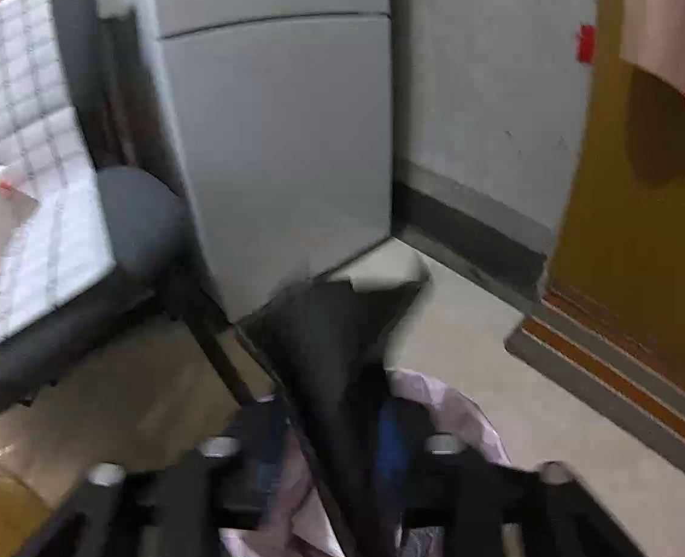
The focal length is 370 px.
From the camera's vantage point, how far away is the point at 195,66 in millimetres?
465

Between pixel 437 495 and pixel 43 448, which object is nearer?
pixel 437 495

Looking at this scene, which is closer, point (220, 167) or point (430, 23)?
point (220, 167)

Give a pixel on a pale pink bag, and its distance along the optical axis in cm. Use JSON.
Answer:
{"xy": [456, 411], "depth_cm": 34.4}

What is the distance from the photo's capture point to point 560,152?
0.628m

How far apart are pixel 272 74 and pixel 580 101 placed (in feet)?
1.867

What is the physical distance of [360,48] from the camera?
0.649m

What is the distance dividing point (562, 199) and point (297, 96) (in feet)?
1.867

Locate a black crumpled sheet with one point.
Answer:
(330, 357)

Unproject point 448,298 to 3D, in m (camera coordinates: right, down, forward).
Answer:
(0.251, 0.046, 0.851)

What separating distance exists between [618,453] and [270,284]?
2.660 feet

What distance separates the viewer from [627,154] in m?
0.483

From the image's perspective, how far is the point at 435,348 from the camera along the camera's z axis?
29.02 inches

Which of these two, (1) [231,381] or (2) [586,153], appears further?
(2) [586,153]

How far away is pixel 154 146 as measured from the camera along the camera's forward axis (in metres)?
0.620

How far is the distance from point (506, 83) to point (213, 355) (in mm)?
731

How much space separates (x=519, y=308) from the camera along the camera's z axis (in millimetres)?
816

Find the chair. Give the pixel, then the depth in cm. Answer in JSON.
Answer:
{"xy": [137, 218], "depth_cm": 26.3}

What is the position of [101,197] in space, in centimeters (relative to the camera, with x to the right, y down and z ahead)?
(-24.1, -8.3, 30.9)

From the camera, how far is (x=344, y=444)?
10.3 cm
